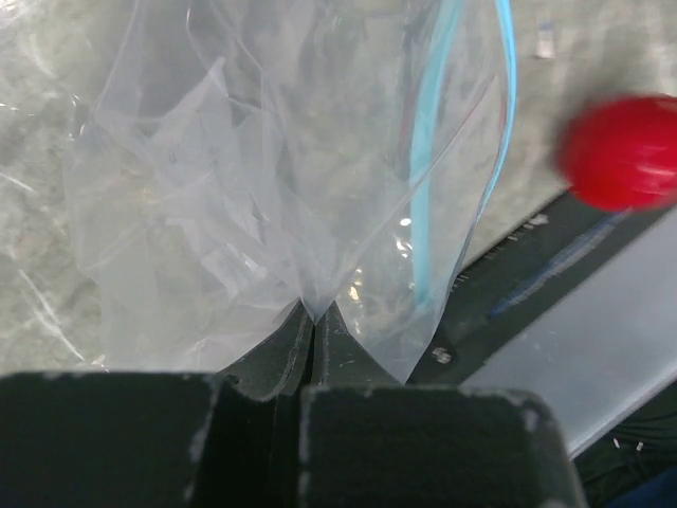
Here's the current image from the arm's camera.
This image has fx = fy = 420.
Given the spot at pixel (55, 313) and the spot at pixel (153, 490), return the one farther from the camera.

the spot at pixel (55, 313)

Guess how far the spot at pixel (369, 331) is from the lens.

297 mm

Compute the depth of the spot at pixel (528, 331) in camera coordinates.

405 mm

Judging from the image, how far is the spot at pixel (528, 331) from the spot at pixel (369, 331)?

197 mm

